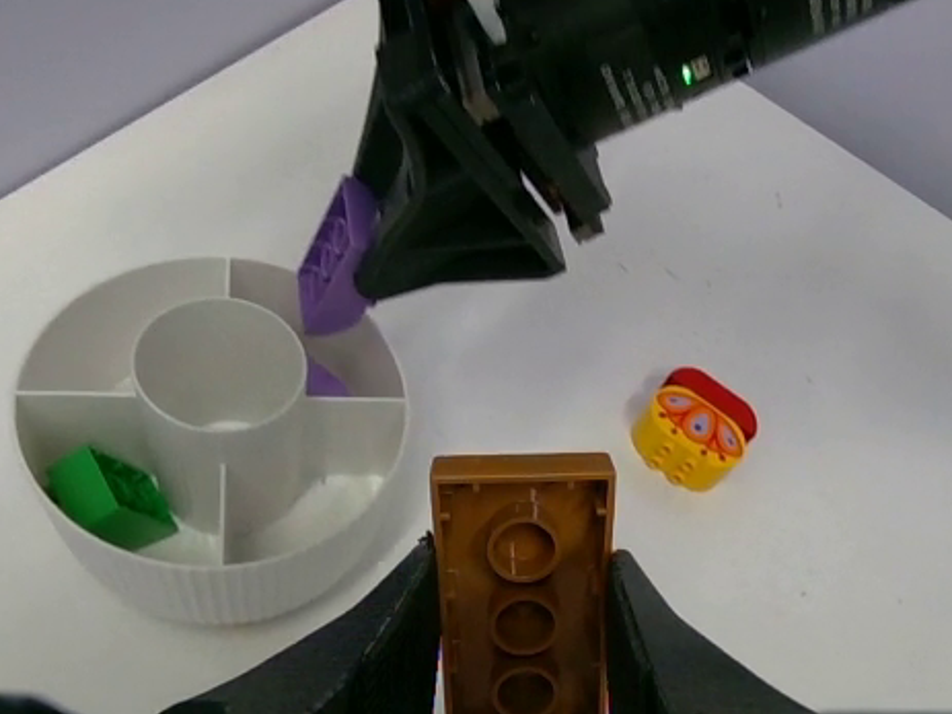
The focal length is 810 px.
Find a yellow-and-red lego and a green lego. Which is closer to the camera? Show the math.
Yellow-and-red lego: pixel (693, 431), depth ≈ 47.1 cm
Green lego: pixel (103, 494), depth ≈ 31.1 cm
Comparison: 31.1 < 47.1
Closer to the camera: green lego
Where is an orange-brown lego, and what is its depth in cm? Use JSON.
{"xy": [525, 523], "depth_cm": 14.4}
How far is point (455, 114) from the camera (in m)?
0.212
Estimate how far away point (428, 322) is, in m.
0.491
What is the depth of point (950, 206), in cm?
76.4
